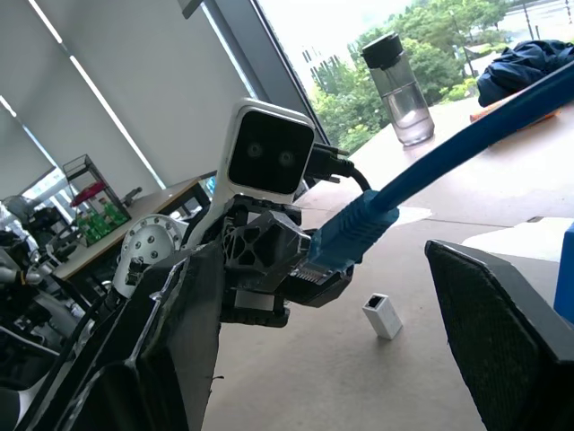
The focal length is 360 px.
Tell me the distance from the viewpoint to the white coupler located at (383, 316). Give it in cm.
I'd say 29.0 cm.
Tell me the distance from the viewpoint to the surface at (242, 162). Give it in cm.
I'd say 20.0 cm.
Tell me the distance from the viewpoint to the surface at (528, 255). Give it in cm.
I'd say 29.1 cm.
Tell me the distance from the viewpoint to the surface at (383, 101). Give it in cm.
I'd say 66.8 cm.
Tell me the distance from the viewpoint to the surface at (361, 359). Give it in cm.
I'd say 29.0 cm.
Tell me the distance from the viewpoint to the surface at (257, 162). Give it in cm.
I'd say 20.2 cm.
